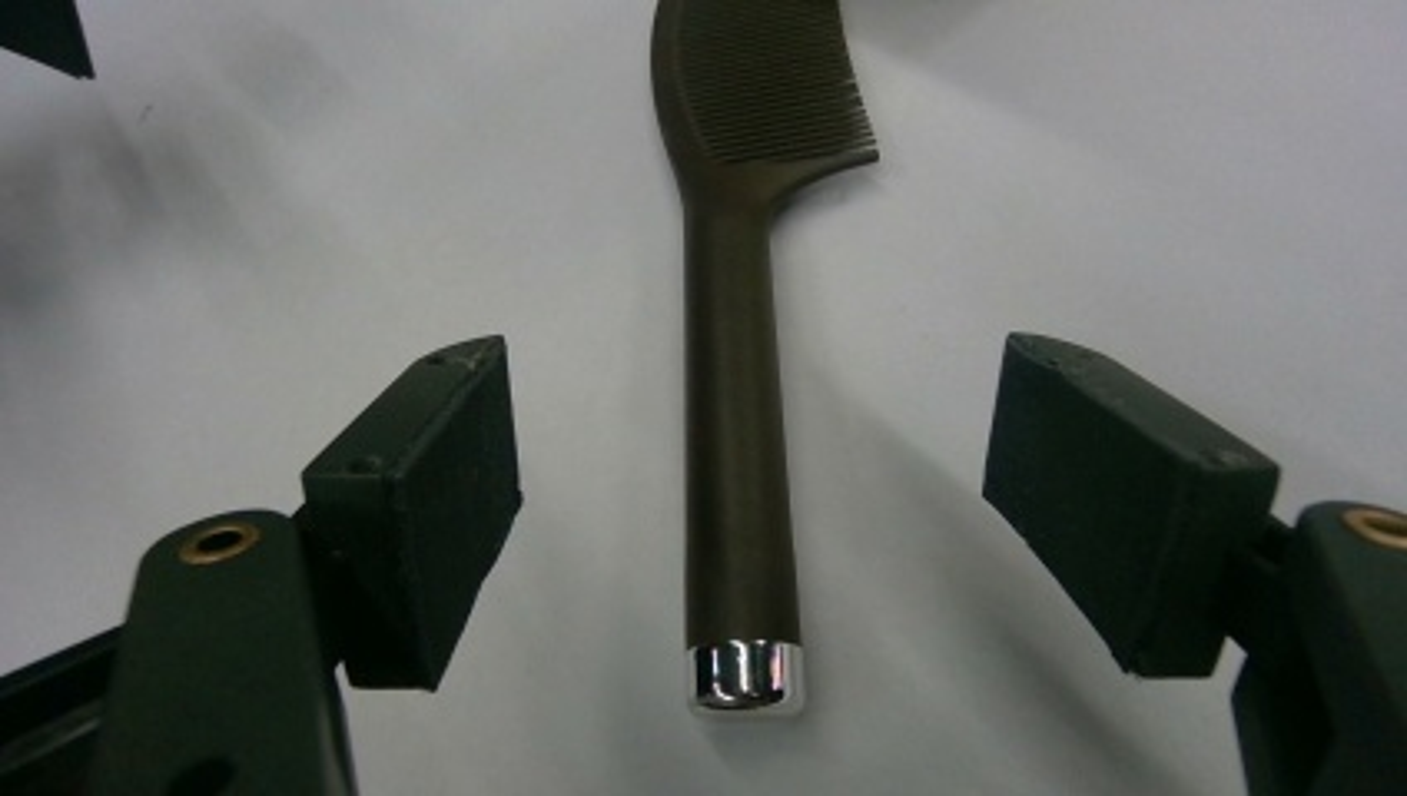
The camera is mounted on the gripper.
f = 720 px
Scanning the photo bottom row first and moving up, which gets encountered later, the handle or the comb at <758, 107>? Return JSON. Answer: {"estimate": "the comb"}
Were the two exactly the same model, which would appear bigger in this gripper's view, the silver cap at <744, 671> or the comb? Return JSON. Answer: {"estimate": "the silver cap"}
Suppose a depth sensor read the comb as exactly as far away as the handle, and the reading for the handle was accurate. Was the reading for the comb too high or too low? Return JSON. Answer: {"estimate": "too low"}
